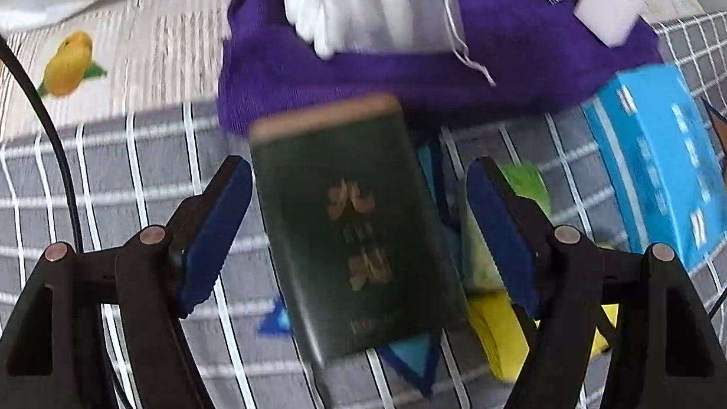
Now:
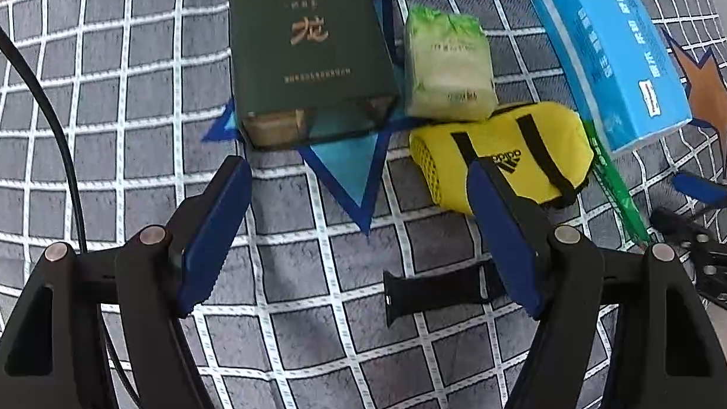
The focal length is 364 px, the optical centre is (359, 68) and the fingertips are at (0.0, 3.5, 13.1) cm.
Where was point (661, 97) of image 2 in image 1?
[708, 223]
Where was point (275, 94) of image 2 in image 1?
[342, 343]
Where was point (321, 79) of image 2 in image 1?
[390, 322]
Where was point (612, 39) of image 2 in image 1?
[670, 171]
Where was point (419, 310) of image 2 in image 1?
out of view
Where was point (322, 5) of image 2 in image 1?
[379, 229]
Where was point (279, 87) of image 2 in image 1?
[346, 338]
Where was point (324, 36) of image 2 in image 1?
[388, 274]
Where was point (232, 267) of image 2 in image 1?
out of view
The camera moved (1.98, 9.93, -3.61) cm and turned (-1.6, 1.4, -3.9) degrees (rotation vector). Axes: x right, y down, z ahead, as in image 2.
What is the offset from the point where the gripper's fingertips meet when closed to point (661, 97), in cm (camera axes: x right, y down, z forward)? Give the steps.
Match in image 1: (708, 223)
Lens distortion: too large to triangulate
Depth ≈ 19.0 cm
Right of the camera ≈ 21.4 cm
Down from the camera ≈ 2.1 cm
Offset = (right, down, depth) − fingertips = (21.4, 2.1, 19.0) − (0.0, 3.5, 13.1) = (21.4, -1.4, 5.9) cm
Is that point where the fingertips would close? no
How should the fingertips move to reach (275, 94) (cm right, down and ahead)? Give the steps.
Match in image 1: (342, 343)
Lens distortion: too large to triangulate
Depth ≈ 15.9 cm
Right of the camera = (x − centre x) × depth / focal length = (275 − 359) × 15.9 / 364 = -3.7 cm
Down from the camera = (y − centre y) × depth / focal length = (94 − 68) × 15.9 / 364 = 1.1 cm
Offset = (right, down, depth) − fingertips = (-3.7, 1.1, 15.9) − (0.0, 3.5, 13.1) = (-3.7, -2.4, 2.8) cm
Is that point where the fingertips would close? no
